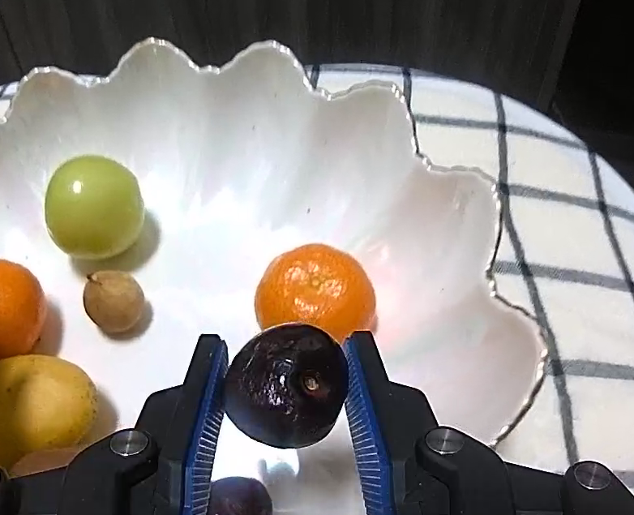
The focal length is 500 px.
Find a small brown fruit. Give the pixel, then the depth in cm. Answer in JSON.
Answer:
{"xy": [114, 303], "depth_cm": 19.3}

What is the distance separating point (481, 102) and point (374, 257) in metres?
0.166

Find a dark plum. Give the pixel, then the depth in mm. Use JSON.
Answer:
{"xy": [286, 386], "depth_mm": 107}

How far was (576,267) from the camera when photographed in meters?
0.235

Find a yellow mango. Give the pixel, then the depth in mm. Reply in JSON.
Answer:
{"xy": [13, 414], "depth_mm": 146}

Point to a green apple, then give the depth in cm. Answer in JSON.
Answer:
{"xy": [94, 208], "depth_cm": 19.6}

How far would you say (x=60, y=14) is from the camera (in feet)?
2.301

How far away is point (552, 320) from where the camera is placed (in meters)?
0.217

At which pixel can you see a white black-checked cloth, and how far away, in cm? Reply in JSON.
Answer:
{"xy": [584, 226], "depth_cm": 24.9}

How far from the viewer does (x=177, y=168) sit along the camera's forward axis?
0.245 m

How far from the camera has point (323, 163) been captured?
0.228 meters

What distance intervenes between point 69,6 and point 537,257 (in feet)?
2.675

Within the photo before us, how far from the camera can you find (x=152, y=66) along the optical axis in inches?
9.03

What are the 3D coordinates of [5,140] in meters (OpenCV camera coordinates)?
(-0.160, -0.058, 0.216)

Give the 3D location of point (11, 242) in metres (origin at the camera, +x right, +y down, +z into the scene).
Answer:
(-0.156, -0.005, 0.222)

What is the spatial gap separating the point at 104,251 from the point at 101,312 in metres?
0.030

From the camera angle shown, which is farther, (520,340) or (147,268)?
(147,268)

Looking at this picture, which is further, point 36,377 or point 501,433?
point 36,377

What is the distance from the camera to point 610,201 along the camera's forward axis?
0.856 feet

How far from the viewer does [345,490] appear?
0.537 feet

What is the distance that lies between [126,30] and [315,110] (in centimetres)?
68.7

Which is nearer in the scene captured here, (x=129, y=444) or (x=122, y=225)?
(x=129, y=444)
